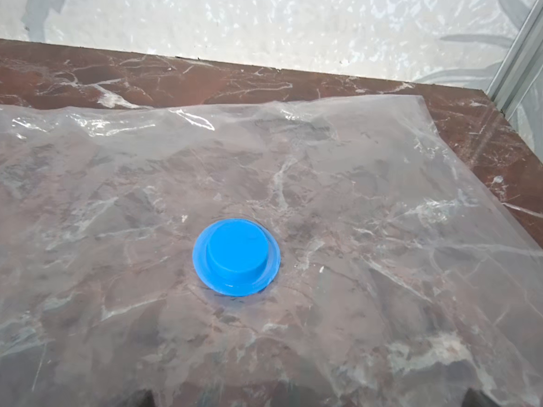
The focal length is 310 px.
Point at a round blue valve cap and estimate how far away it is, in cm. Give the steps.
Position in the image: (236, 255)
Endpoints: (193, 257), (280, 257)
Size in the image = 280 - 193 = 87 px
Physical size ≈ 5.3 cm
Distance from the camera = focal length · physical size / size in the image = 310 · 5.3 / 87 = 18.9 cm
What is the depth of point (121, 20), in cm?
37.3
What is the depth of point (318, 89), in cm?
36.6
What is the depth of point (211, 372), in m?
0.159
